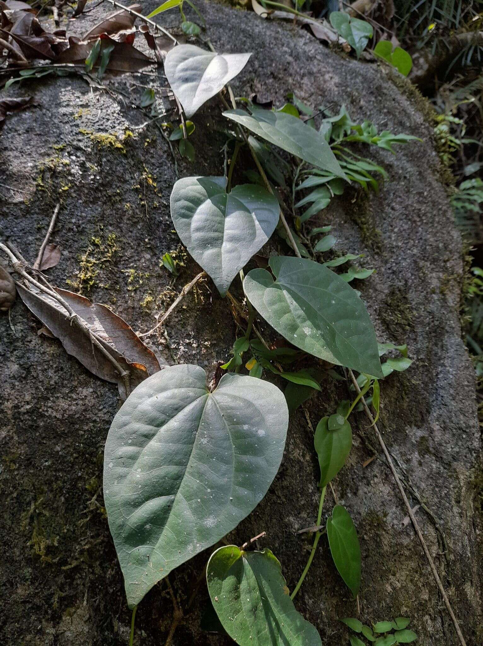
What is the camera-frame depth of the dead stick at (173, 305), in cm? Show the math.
Edges: (140, 337), (205, 272)
Real span across the view: about 6.6 cm
Span in the image = sqrt((205 - 140)^2 + (337 - 272)^2) = 92 px
Focal length: about 520 px
Distance = focal length * real span / span in the image = 520 * 6.6 / 92 = 37.3 cm
